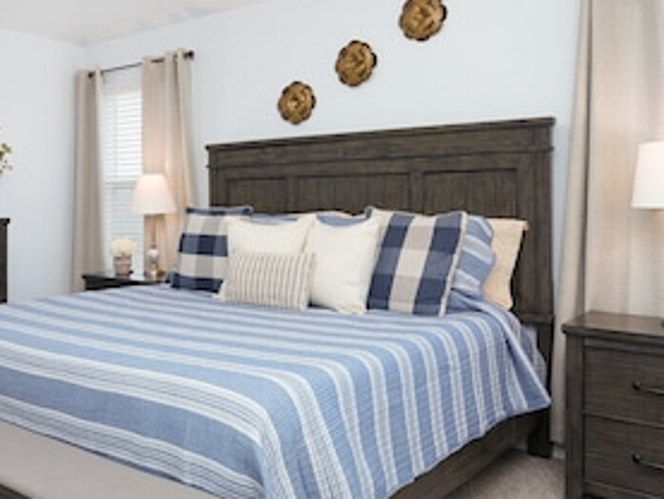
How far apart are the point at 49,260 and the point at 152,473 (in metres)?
3.72

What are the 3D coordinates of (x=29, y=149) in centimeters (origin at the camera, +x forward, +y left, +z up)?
(498, 224, 74)

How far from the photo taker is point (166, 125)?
4785 mm

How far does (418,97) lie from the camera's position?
13.1 feet

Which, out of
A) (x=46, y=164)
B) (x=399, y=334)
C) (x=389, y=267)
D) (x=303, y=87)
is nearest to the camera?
(x=399, y=334)

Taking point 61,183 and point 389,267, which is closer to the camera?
point 389,267

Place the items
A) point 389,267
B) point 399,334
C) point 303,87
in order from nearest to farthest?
point 399,334
point 389,267
point 303,87

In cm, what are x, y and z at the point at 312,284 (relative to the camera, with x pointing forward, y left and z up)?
(324, 10, -15)

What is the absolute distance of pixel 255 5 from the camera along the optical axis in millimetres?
4493

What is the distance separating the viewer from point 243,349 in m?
2.30

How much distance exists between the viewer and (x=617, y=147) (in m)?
3.40

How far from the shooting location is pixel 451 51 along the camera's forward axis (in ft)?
12.8

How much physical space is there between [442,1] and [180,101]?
179 centimetres

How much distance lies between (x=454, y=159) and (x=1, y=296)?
282cm

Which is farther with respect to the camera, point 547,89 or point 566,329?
point 547,89

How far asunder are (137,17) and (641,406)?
3.80 meters

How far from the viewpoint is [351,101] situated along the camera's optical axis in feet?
13.8

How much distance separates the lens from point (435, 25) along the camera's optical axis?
389 cm

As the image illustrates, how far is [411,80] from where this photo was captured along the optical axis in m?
4.01

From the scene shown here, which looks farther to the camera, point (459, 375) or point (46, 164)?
point (46, 164)

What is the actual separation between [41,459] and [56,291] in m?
3.60

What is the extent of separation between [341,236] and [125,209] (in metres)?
2.51

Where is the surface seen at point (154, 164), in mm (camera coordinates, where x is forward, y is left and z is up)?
(4842, 1241, 594)
